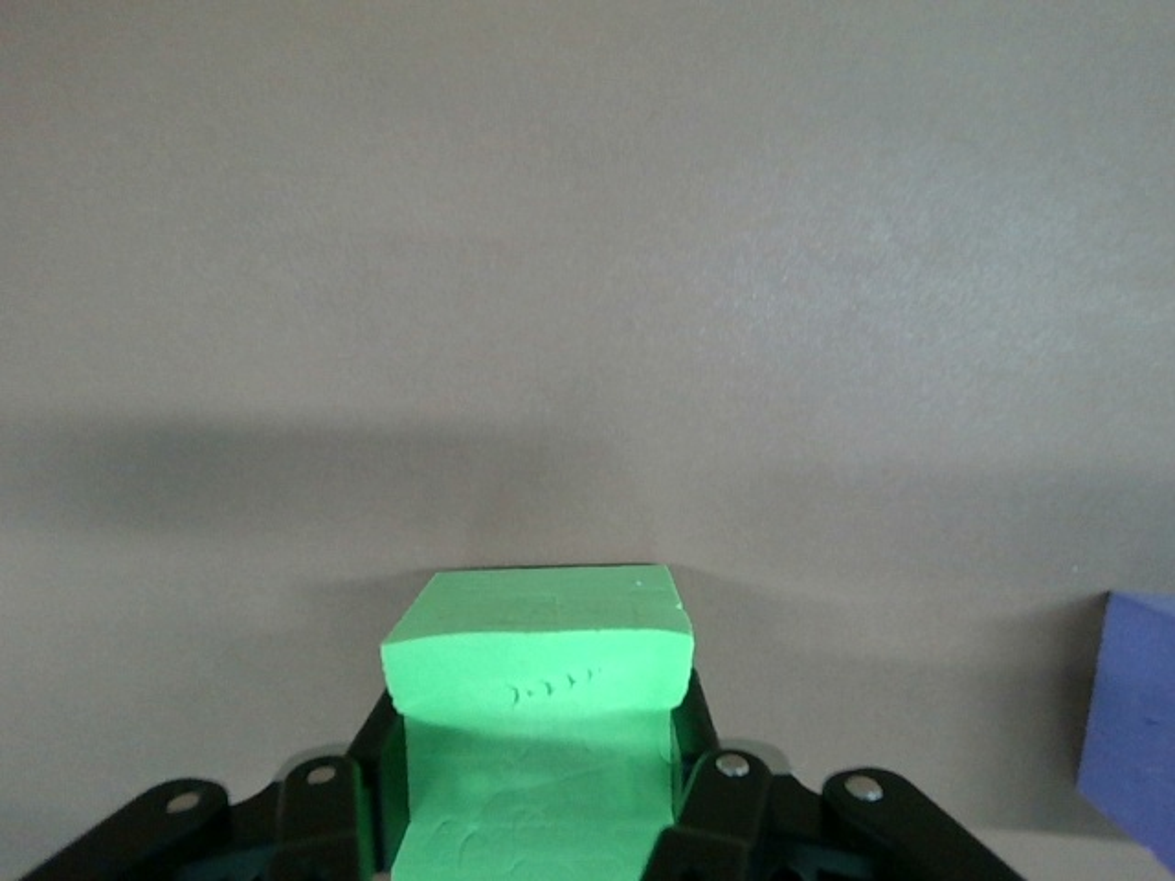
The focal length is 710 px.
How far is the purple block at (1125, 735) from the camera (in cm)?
18.4
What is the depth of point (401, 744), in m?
0.133
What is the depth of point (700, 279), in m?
0.191
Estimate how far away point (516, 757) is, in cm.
13.3
